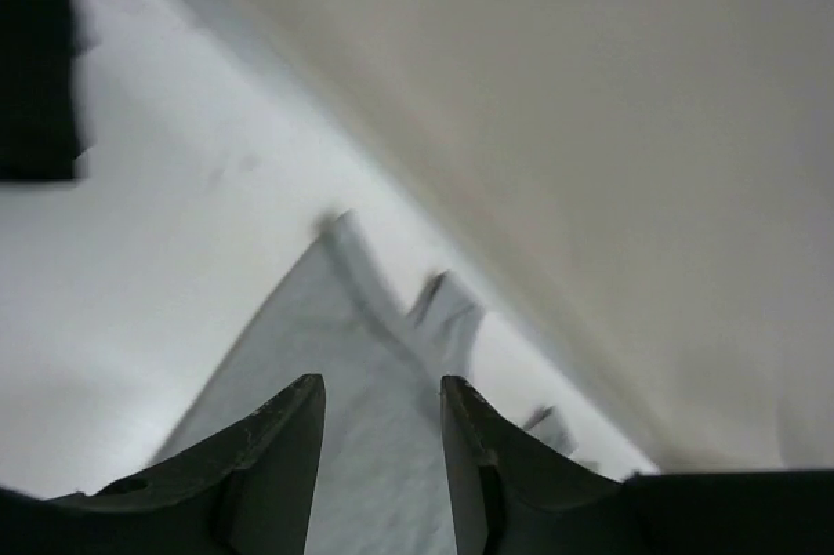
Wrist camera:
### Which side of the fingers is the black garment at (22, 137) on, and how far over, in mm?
129 mm left

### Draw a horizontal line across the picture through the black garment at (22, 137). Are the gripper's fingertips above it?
no

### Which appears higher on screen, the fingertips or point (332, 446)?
the fingertips

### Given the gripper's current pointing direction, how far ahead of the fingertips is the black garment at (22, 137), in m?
0.091 m

